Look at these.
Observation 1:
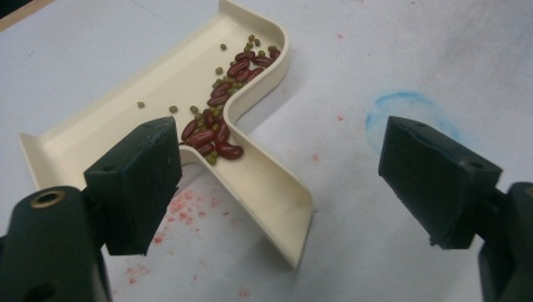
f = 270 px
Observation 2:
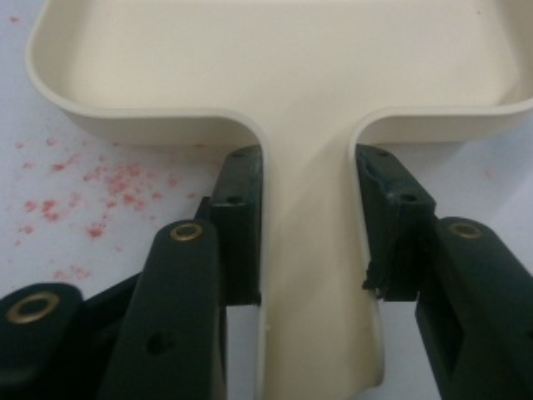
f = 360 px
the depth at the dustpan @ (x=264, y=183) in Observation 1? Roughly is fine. 6 inches.
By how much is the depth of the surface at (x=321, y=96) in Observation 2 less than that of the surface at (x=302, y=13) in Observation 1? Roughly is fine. 4 inches.
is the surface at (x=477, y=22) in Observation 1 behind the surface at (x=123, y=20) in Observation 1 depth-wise No.
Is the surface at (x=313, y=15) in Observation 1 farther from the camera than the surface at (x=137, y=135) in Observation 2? Yes.
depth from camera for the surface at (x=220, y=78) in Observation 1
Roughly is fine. 7 inches.
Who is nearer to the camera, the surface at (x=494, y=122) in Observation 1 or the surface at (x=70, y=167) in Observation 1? The surface at (x=494, y=122) in Observation 1.
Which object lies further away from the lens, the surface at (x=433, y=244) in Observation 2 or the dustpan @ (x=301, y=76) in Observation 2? The dustpan @ (x=301, y=76) in Observation 2.
